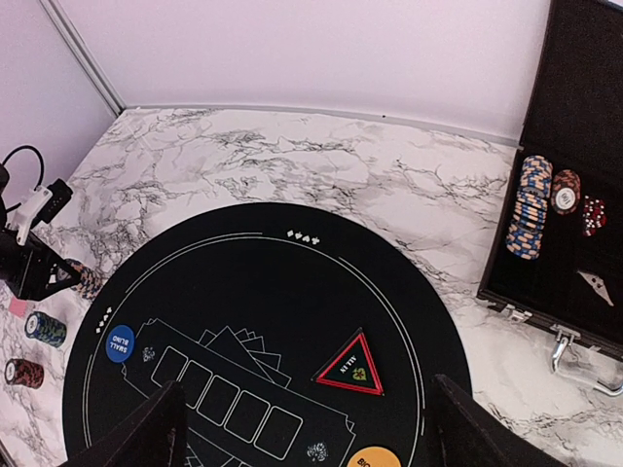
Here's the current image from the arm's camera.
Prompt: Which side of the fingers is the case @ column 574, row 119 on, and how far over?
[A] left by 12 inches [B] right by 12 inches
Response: B

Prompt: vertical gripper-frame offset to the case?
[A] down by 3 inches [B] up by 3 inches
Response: B

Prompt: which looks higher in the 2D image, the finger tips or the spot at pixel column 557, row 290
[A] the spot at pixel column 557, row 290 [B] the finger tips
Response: A

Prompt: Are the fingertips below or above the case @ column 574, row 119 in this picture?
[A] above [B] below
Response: B

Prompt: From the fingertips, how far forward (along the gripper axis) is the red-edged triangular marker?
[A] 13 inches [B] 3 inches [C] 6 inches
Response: C

